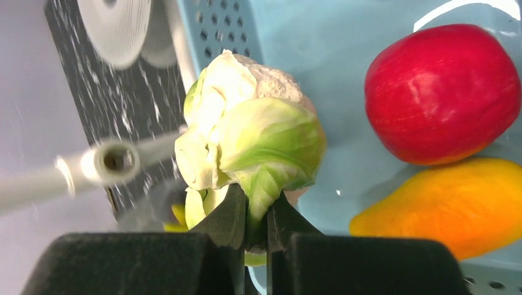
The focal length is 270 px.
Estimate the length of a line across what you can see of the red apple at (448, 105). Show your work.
True span ≈ 7.4 cm
Edges: (412, 33), (472, 154)
Apparent span = √((472 - 412)² + (154 - 33)²) = 135 px
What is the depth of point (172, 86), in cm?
39.4
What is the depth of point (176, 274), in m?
0.030
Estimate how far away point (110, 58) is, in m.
0.353
